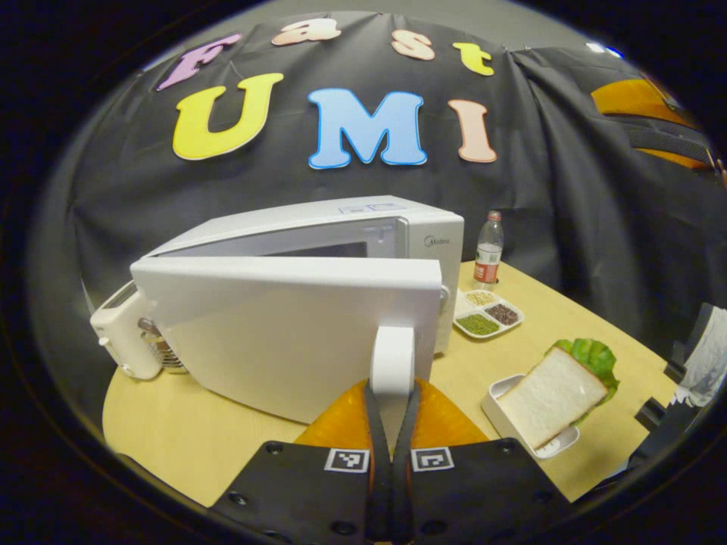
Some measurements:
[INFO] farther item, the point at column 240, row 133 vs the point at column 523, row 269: The point at column 523, row 269.
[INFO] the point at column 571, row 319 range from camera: 418 mm.
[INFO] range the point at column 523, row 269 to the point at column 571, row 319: 435 mm.
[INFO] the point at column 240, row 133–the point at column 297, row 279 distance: 634 mm.
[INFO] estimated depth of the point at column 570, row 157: 554 mm.
